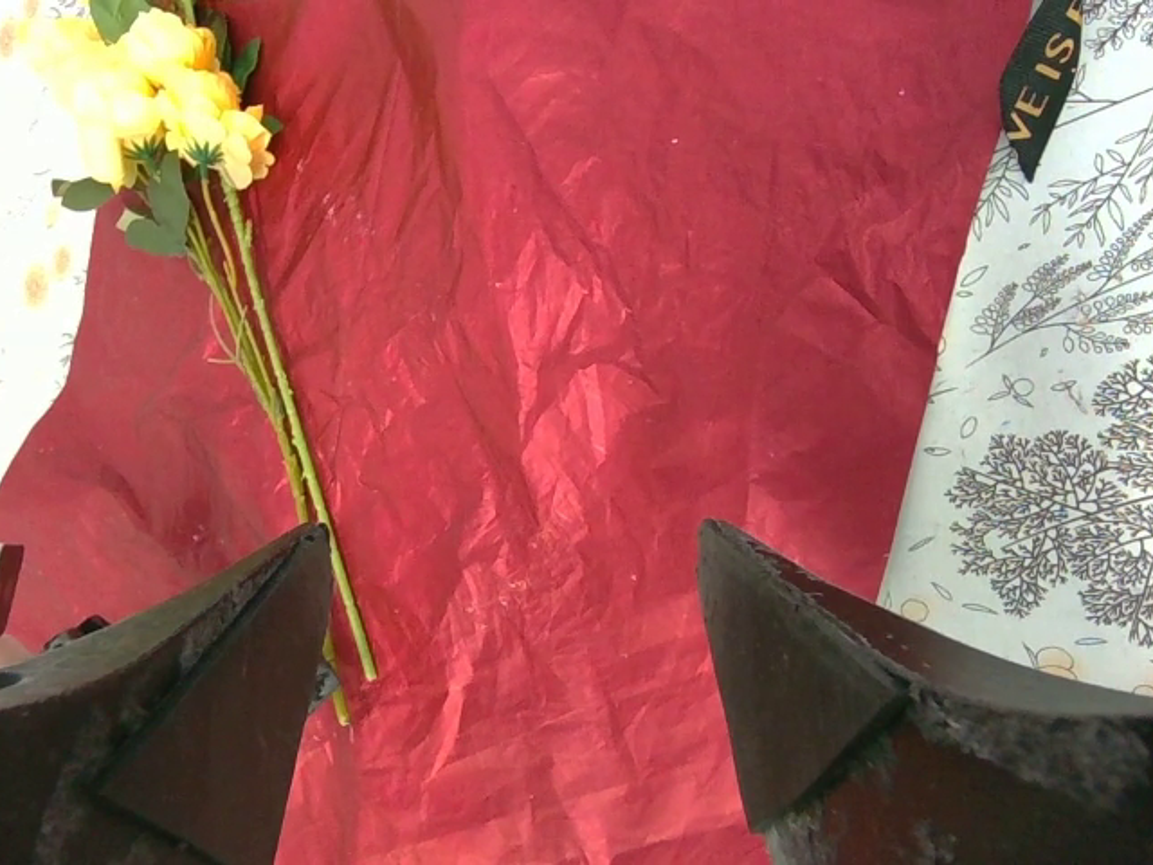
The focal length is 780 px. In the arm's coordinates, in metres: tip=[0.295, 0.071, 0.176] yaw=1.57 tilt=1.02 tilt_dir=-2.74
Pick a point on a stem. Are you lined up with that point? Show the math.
Stem: at (231, 193)
Going straight down, the gripper lands at: (755, 498)
Gap right in the picture ≈ -0.282 m
Gap up in the picture ≈ 0.162 m
Picture right, in the arm's axes = (cos(yaw), sin(yaw)) = (cos(1.57), sin(1.57)) = (0.001, 1.000)
Picture up, in the arm's axes = (-sin(yaw), cos(yaw)) = (-1.000, 0.001)
Move = gap right × picture right + gap up × picture up = -0.282 × (0.001, 1.000) + 0.162 × (-1.000, 0.001) = (-0.162, -0.282) m
Target = tip + move = (0.295, 0.071) + (-0.162, -0.282) = (0.133, -0.211) m
Length of the move = √((-0.162)² + (-0.282)²) = 0.325 m
Lined up (within 0.02 m)? 0.325 ≥ 0.02, so no
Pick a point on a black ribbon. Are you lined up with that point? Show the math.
Black ribbon: at (1042, 63)
Going straight down, the gripper lands at: (755, 498)
Gap right in the picture ≈ 0.091 m
Gap up in the picture ≈ 0.136 m
Picture right, in the arm's axes = (cos(yaw), sin(yaw)) = (cos(1.57), sin(1.57)) = (0.001, 1.000)
Picture up, in the arm's axes = (-sin(yaw), cos(yaw)) = (-1.000, 0.001)
Move = gap right × picture right + gap up × picture up = 0.091 × (0.001, 1.000) + 0.136 × (-1.000, 0.001) = (-0.136, 0.091) m
Target = tip + move = (0.295, 0.071) + (-0.136, 0.091) = (0.159, 0.162) m
Length of the move = √((-0.136)² + 0.091²) = 0.164 m
Lined up (within 0.02 m)? 0.164 ≥ 0.02, so no
